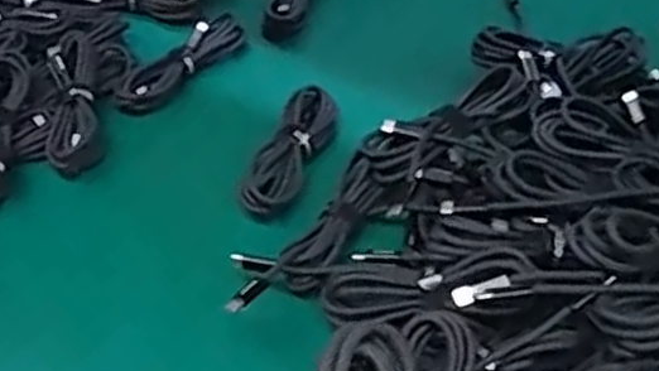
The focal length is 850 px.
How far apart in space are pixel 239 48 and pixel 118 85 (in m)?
0.094

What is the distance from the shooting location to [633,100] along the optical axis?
1.667 ft

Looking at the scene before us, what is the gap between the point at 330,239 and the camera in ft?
1.590

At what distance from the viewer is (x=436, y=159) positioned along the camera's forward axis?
0.507 metres

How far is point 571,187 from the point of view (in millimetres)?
475

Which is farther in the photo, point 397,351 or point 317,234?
point 317,234

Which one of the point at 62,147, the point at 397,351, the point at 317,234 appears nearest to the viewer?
the point at 397,351

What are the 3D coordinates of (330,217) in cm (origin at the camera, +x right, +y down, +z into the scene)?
(0.0, 1.9, 50.0)

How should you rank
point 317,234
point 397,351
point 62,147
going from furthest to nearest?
point 62,147
point 317,234
point 397,351

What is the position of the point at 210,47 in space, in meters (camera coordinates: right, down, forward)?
(-0.089, -0.103, 0.628)

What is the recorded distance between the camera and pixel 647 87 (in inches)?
20.57

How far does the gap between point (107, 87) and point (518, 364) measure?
0.357 meters

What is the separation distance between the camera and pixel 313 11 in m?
0.680

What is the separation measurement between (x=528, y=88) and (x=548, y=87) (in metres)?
0.018

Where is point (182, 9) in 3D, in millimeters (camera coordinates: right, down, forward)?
(-117, -139, 668)

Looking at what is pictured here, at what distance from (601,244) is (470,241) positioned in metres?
0.065

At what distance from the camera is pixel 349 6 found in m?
0.687

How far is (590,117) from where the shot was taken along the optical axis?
1.661ft

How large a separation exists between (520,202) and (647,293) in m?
0.087

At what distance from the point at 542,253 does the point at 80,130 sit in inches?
12.27

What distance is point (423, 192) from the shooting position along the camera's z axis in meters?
0.514

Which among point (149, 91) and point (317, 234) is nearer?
point (317, 234)
